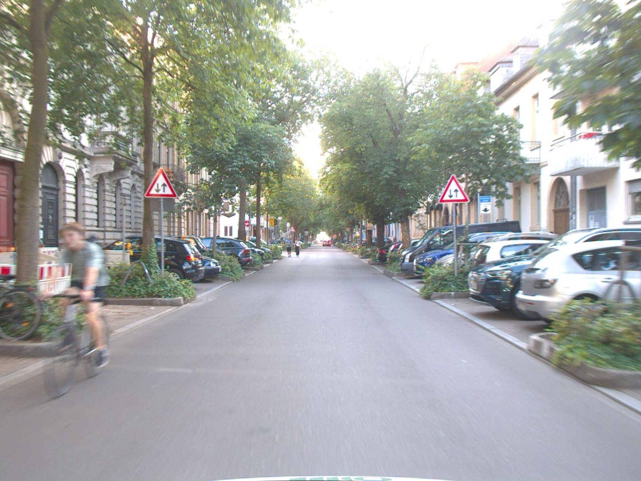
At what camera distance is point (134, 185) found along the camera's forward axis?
34.4 metres

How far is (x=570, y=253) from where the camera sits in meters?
10.8

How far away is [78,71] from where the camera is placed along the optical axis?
1237 centimetres

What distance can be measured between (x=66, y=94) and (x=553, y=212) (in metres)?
20.0

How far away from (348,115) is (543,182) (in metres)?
9.05

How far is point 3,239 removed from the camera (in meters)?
20.8

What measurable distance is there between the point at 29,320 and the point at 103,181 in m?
21.6

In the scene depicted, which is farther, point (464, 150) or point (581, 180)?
point (581, 180)

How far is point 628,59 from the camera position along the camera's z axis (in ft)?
25.1

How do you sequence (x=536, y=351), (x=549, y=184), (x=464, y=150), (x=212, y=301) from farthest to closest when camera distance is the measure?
(x=549, y=184) > (x=464, y=150) > (x=212, y=301) > (x=536, y=351)

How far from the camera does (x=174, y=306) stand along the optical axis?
16.0 meters

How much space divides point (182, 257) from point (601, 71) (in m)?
13.7

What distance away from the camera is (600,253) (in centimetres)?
1072

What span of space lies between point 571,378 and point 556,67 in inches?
152

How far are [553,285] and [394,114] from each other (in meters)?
19.5

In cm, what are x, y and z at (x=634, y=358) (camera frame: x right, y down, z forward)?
(346, 124, 722)

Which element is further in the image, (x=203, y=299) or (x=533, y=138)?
(x=533, y=138)

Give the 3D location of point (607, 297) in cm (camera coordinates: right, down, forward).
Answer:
(402, 76, 916)

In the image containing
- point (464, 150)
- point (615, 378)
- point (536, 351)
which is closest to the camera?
point (615, 378)

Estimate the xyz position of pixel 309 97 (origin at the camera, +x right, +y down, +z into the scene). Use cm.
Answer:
(-60, -711, 3368)

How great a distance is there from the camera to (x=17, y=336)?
9.14 meters

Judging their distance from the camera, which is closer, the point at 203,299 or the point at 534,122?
the point at 203,299

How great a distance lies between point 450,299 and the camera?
56.4 ft
